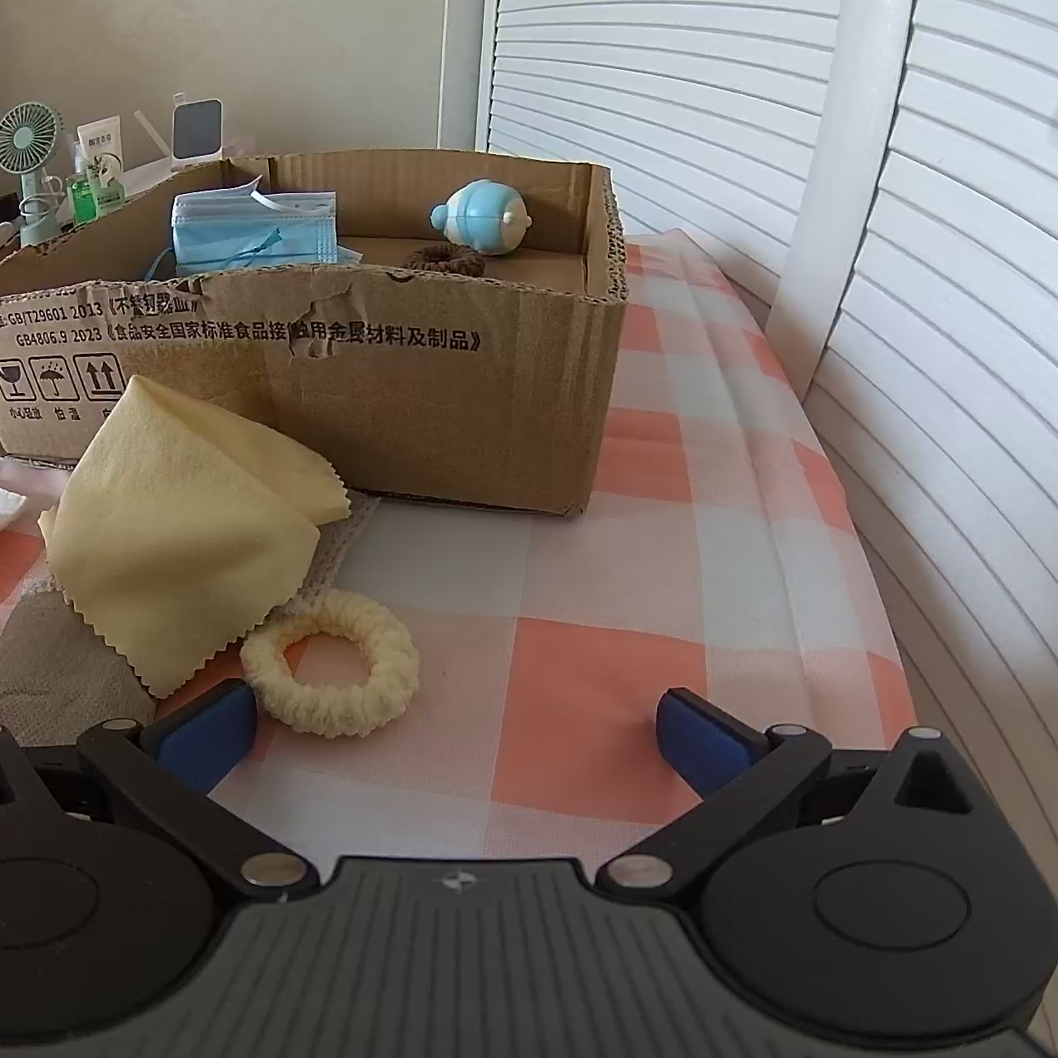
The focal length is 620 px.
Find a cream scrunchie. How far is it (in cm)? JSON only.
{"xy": [320, 710], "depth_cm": 14.1}
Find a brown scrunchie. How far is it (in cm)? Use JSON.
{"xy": [463, 259], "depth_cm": 29.3}
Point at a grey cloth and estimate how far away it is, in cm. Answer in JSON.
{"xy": [56, 680], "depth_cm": 12.6}
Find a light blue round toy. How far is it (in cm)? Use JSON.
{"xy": [486, 218], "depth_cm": 31.1}
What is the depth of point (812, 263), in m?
0.287
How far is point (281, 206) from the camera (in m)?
0.257
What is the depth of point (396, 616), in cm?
17.4
